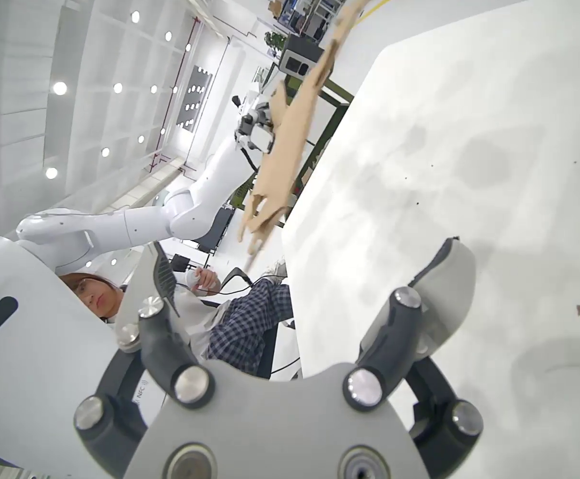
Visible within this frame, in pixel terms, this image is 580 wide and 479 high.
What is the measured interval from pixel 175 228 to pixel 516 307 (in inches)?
21.23

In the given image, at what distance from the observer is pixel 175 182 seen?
6.068m

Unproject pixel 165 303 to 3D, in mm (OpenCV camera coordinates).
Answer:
(-45, 23, 82)

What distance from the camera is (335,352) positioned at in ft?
1.134

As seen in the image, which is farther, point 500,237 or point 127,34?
point 127,34

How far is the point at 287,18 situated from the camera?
3695mm

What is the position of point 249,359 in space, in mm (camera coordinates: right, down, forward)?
(-121, 348, 682)

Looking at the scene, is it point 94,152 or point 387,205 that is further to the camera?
point 94,152

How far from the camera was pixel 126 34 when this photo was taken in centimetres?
354.6

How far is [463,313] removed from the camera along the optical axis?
0.071m

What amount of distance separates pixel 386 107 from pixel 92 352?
66.3 centimetres

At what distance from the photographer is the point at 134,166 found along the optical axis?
213.90 inches

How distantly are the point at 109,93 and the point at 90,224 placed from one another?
17.065ft

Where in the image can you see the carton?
(285, 147)

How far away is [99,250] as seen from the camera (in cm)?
49.2

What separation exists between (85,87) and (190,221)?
16.097ft

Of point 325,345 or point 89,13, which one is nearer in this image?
point 325,345

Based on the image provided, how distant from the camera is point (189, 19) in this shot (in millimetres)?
4832
